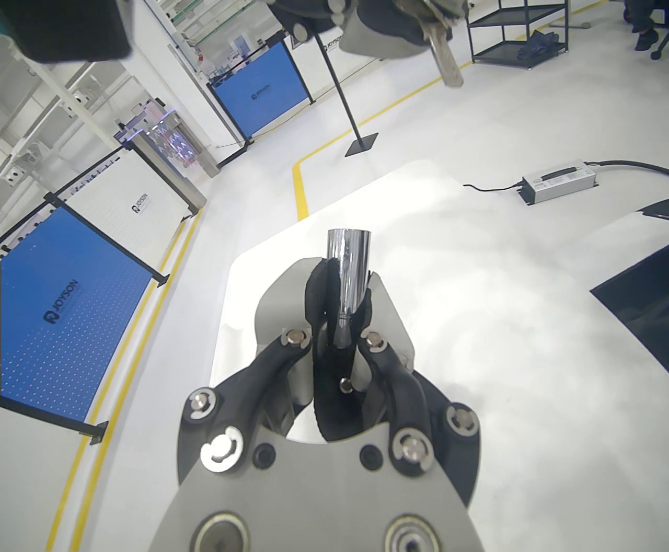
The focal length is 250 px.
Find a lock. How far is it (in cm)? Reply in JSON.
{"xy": [349, 272], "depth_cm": 10.6}
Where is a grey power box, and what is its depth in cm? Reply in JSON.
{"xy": [559, 180], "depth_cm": 101.9}
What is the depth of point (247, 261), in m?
0.703
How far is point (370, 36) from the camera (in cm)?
10.3
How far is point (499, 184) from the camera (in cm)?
127.8
